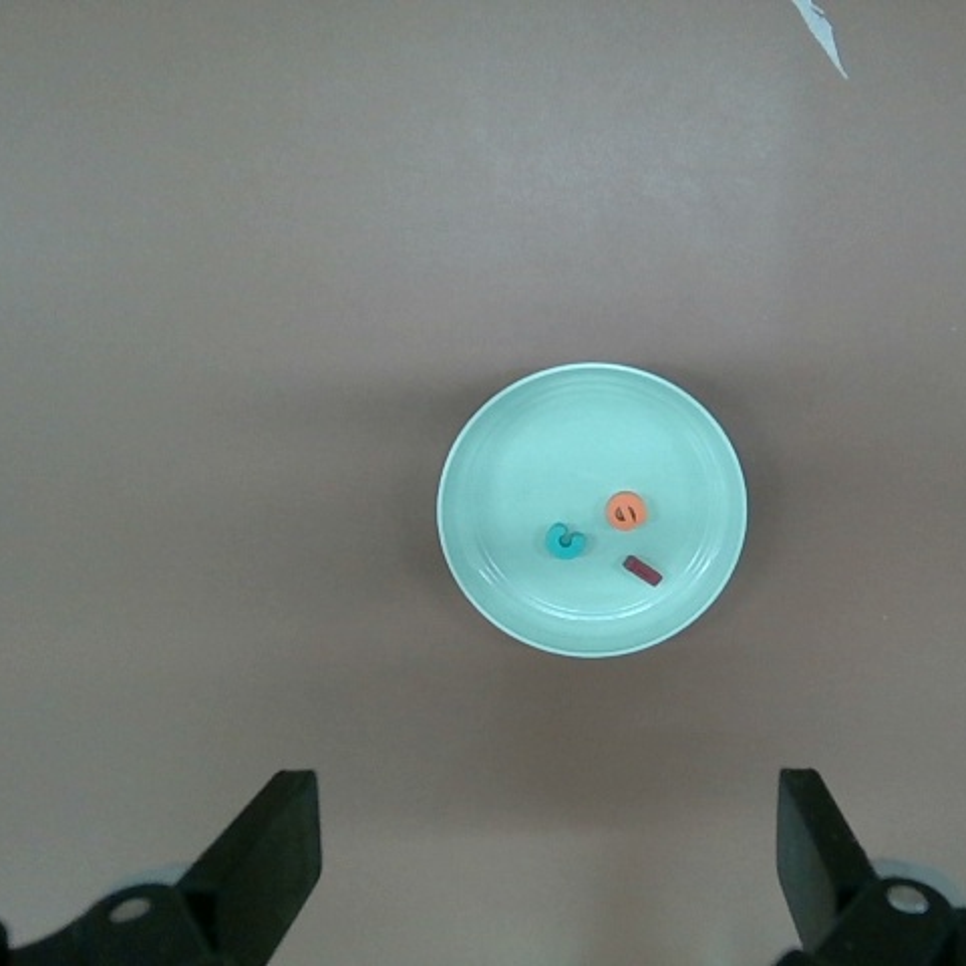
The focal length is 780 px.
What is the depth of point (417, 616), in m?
0.542
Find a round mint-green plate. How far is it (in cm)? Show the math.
Position in the image: (568, 437)
Endpoints: (437, 511), (745, 511)
Apparent size = 745 - 437 = 308 px
True size ~ 19.7 cm
Depth = focal length * true size / apparent size = 780 * 19.7 / 308 = 49.9 cm
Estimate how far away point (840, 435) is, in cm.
51.2
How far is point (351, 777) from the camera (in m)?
0.576
